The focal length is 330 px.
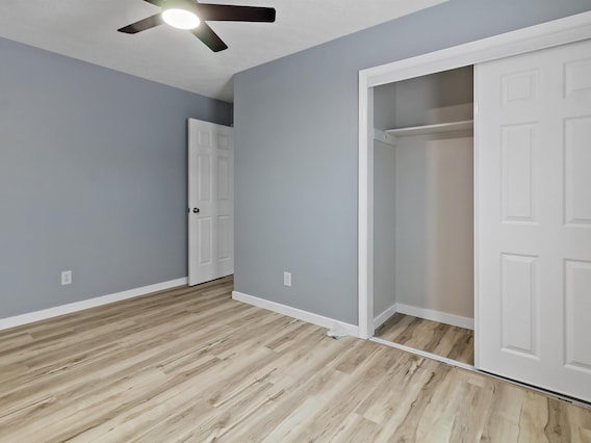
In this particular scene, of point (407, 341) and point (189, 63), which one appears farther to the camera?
point (189, 63)

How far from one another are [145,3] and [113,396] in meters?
2.56

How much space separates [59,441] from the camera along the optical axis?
5.14 ft

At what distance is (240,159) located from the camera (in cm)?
364

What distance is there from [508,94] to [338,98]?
1247 millimetres

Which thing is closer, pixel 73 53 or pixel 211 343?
pixel 211 343

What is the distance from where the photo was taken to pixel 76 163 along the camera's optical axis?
10.9ft

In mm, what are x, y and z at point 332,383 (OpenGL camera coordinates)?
(232, -1015, -2085)

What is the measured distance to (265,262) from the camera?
11.3 ft

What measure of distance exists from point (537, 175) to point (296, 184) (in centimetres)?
185

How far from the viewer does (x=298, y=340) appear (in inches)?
106

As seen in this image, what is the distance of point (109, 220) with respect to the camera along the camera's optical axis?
11.8 feet

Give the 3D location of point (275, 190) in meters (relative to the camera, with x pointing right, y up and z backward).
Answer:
(-0.20, 0.31, -3.33)

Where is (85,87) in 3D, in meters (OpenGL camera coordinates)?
(-2.13, 1.36, -3.34)

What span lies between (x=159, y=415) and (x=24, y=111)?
2.91 m

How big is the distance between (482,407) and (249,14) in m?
2.52

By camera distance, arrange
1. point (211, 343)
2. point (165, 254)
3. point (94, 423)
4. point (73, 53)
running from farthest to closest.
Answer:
1. point (165, 254)
2. point (73, 53)
3. point (211, 343)
4. point (94, 423)

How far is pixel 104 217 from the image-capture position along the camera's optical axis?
3.55 meters

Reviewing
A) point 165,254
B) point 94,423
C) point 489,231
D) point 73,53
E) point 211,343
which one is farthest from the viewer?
point 165,254

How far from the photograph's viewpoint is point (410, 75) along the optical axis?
2.46 meters

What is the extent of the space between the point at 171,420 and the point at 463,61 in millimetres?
2771

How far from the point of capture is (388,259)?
321 centimetres

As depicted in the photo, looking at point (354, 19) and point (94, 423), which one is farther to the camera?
point (354, 19)
